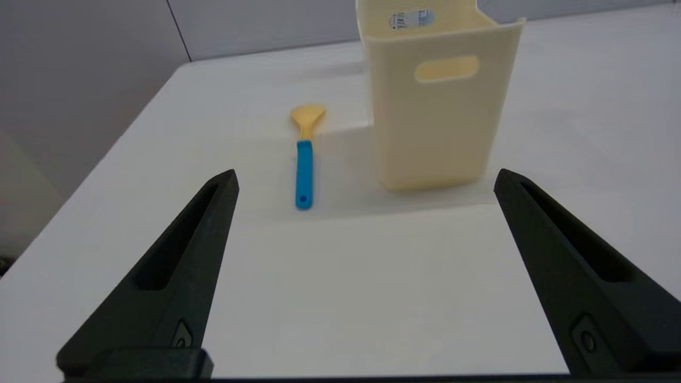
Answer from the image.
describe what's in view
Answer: A cream plastic bin and a blue-handled utensil with a yellowish head sit on a white table, with two dark gripper fingers in the foreground.
the spot at (422, 320) or the spoon at (304, 159) nearer to camera
Answer: spot at (422, 320)
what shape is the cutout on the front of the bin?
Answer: a rounded, elongated slot
Give the depth of the spot at (526, 361) relative to the camera. Report lengths in centimeters. Leave out the unit.
Answer: 18
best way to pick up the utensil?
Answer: grip it across the blue handle
